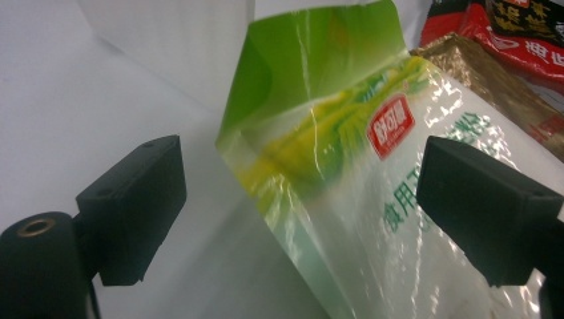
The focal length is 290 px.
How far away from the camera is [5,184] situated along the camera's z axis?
120mm

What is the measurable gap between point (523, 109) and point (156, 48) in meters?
0.205

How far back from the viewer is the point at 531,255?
0.064 metres

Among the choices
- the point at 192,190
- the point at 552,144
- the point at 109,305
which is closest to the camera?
the point at 109,305

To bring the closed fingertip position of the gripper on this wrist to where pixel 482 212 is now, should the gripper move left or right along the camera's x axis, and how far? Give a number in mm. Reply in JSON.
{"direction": "right", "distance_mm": 45}

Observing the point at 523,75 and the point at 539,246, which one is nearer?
the point at 539,246

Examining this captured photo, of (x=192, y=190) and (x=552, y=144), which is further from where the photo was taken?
(x=552, y=144)

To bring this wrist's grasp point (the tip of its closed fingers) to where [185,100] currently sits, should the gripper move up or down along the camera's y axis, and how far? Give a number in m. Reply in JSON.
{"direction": "up", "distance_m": 0.028}

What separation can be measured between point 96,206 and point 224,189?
78mm

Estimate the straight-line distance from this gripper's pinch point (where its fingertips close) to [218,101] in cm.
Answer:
5.7

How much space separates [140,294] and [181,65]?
0.319 feet

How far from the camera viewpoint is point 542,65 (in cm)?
19.6

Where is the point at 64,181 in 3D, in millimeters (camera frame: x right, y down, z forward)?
(-95, 9, 125)

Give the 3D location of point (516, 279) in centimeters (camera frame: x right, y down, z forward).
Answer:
(5.4, 2.8, 6.6)

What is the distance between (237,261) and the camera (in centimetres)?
12.2

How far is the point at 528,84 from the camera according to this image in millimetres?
203

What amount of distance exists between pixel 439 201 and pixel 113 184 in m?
0.088

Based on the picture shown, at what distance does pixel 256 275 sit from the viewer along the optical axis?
4.75 inches

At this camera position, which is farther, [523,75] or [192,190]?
[523,75]

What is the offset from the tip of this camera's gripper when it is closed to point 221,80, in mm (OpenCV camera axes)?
(-31, -30, 20)

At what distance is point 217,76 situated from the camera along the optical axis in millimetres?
126

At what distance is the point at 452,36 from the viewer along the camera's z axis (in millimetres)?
192

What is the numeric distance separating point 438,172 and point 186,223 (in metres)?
0.100

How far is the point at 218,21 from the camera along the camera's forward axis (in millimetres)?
99

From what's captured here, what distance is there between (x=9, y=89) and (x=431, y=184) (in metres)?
0.194

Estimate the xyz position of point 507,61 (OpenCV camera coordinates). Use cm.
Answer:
(15.4, -6.7, 19.6)

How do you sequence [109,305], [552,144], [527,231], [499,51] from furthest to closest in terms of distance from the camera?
[499,51] → [552,144] → [109,305] → [527,231]
